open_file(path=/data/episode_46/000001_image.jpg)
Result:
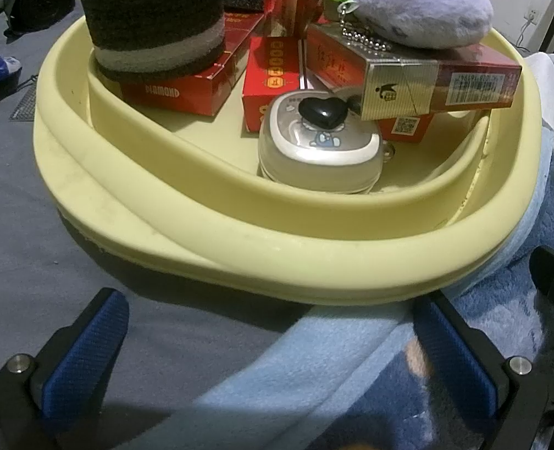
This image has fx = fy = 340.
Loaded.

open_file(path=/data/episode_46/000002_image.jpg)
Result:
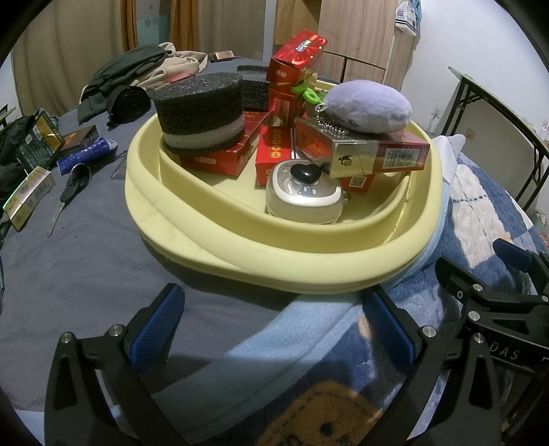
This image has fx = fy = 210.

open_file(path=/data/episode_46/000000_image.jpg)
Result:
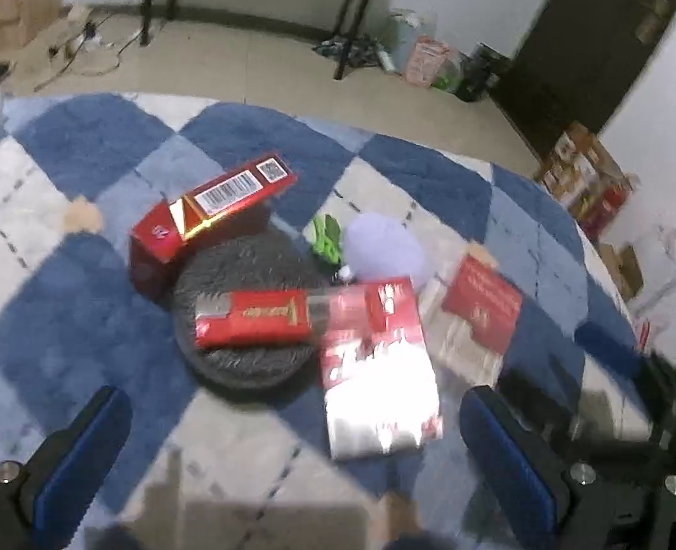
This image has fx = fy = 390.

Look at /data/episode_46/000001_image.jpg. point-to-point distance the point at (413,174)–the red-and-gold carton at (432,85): 5.0 centimeters
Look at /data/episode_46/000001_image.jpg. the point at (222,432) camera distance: 8.2 centimeters
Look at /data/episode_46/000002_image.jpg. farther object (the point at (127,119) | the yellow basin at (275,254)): the point at (127,119)
